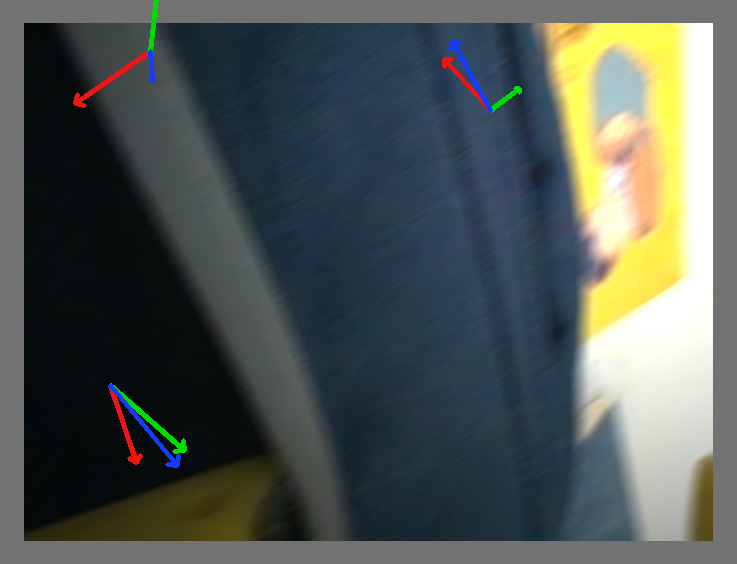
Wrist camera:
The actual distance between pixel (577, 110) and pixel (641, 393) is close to 7 inches.
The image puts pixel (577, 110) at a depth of 14 inches.
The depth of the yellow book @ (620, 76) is 15 inches.
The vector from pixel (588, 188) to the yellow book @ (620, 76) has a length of 2 inches.
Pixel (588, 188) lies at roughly 15 inches from the camera.
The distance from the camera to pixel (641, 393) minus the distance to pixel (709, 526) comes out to 15 inches.
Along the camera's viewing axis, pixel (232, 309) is 3 inches out.
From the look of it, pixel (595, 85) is 15 inches from the camera.
